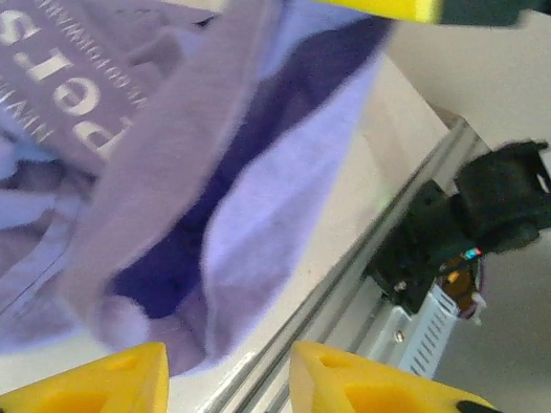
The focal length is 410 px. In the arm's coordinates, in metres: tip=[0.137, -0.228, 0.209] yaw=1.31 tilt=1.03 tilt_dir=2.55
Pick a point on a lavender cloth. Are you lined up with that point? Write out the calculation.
Lavender cloth: pixel (214, 133)
Where the gripper would land if lowered straight down: (76, 405)
Error right in the picture: about -0.009 m (measured in the arm's xy plane; from this camera angle, the point appears right of the landing spot)
Error up in the picture: about 0.054 m
Picture right, in the arm's axes = (cos(yaw), sin(yaw)) = (cos(1.31), sin(1.31)) = (0.258, 0.966)
Picture up, in the arm's axes = (-sin(yaw), cos(yaw)) = (-0.966, 0.258)
Move = error right * picture right + error up * picture up = -0.009 * (0.258, 0.966) + 0.054 * (-0.966, 0.258) = (-0.054, 0.005) m
New position = tip + move = (0.137, -0.228) + (-0.054, 0.005) = (0.083, -0.223) m
Distance to move = sqrt((-0.054)^2 + 0.005^2) = 0.054 m
Lined up (within 0.02 m)? 0.054 >= 0.02, so no
